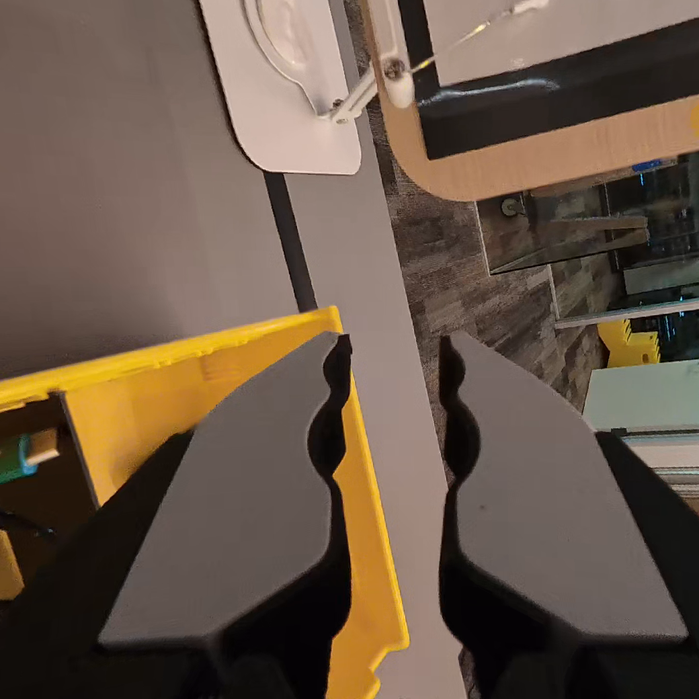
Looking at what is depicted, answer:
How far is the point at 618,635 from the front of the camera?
5.9 centimetres

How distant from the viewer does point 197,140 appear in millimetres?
376

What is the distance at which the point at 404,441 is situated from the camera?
54.7 centimetres

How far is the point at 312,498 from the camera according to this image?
0.08 meters

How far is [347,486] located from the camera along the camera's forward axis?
1.045 ft

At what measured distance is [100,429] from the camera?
0.969ft

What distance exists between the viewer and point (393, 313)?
557 millimetres

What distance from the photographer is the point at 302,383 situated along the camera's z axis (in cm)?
10.9

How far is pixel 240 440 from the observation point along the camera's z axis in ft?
0.31
